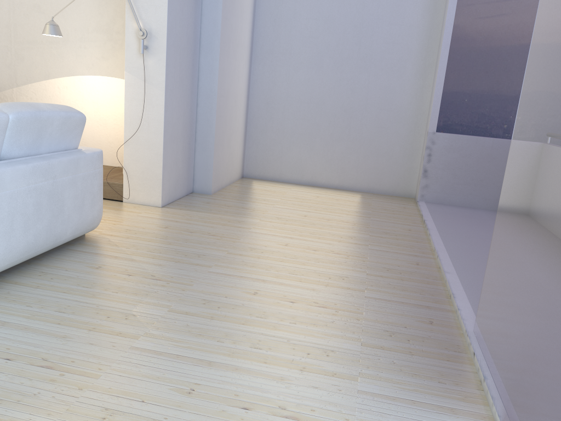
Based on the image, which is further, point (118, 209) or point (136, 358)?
point (118, 209)

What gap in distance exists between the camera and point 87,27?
4.63 m

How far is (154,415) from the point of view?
5.08 ft

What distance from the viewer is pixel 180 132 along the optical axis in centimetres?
430

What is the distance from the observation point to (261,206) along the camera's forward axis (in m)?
4.46

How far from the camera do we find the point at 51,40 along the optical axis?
15.5 ft

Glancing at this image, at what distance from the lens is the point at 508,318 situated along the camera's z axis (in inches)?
69.9

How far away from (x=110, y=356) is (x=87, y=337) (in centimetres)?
18

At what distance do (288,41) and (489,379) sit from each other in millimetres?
4449

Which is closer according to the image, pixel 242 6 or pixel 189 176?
pixel 189 176

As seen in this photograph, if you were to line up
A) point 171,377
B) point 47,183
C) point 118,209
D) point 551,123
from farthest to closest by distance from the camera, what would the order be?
1. point 118,209
2. point 47,183
3. point 171,377
4. point 551,123

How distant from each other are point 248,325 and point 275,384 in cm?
46

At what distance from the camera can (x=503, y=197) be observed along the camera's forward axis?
6.76 ft

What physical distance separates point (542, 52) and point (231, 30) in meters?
3.45

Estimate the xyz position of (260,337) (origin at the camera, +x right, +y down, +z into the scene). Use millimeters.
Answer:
(-86, 548, 2092)

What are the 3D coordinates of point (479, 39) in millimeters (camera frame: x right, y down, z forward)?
(3454, -2969, 8426)

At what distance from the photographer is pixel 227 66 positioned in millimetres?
4718

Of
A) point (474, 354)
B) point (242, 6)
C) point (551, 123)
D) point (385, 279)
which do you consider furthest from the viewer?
point (242, 6)

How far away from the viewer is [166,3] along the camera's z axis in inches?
147

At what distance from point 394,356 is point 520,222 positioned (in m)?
0.74

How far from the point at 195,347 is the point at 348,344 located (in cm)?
66

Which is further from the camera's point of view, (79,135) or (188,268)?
(79,135)

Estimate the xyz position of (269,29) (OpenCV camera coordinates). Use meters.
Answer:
(-0.12, -2.03, 5.46)
